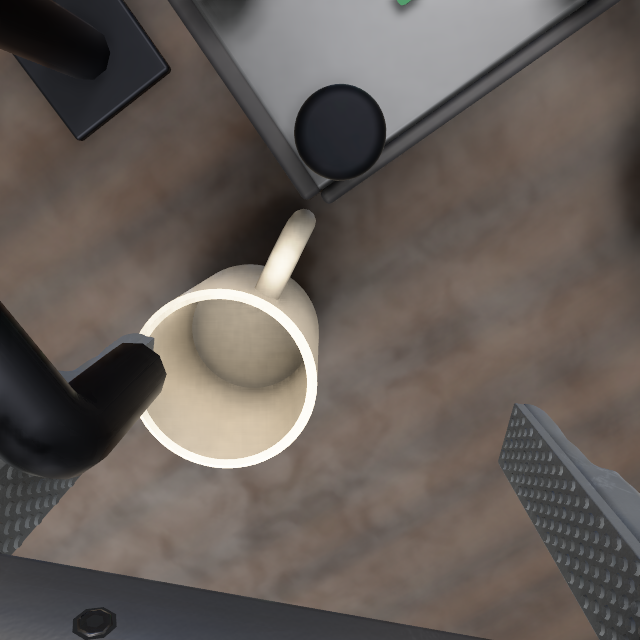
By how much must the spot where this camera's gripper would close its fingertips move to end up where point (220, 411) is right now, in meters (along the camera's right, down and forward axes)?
(-0.052, 0.016, 0.074)

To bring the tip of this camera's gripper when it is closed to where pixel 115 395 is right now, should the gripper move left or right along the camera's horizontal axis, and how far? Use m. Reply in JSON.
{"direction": "left", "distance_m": 0.044}

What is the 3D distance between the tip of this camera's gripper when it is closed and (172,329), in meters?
0.10

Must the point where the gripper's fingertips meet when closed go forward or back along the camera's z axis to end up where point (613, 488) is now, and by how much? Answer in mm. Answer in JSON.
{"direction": "back", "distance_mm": 59}

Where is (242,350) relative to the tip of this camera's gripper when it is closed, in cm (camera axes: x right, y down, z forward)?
(-4.5, -1.2, 10.4)

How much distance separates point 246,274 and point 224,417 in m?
0.07

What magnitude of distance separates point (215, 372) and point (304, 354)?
10.3cm

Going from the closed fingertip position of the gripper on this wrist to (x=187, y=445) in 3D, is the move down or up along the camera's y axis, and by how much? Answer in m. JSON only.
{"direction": "down", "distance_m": 0.024}

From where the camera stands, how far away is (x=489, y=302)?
306 millimetres

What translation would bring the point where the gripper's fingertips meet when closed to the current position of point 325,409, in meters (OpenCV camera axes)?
(0.000, 0.022, 0.117)

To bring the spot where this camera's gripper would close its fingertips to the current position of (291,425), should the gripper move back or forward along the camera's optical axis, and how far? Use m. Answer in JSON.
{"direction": "forward", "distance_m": 0.032}

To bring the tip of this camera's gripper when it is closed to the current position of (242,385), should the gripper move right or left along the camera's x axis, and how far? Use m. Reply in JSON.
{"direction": "left", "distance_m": 0.046}

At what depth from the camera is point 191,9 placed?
0.549ft

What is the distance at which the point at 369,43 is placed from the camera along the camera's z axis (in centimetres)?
16.8

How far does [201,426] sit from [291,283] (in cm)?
8.3

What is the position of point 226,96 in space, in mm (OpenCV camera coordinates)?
(-47, -112, 286)

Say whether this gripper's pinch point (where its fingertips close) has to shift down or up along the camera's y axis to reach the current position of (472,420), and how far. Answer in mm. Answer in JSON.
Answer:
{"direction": "down", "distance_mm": 28}

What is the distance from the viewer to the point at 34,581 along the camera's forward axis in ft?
0.23

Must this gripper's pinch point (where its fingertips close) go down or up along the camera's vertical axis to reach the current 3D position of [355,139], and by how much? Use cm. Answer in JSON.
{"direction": "up", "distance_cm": 7.9}

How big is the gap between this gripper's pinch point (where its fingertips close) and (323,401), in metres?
0.12
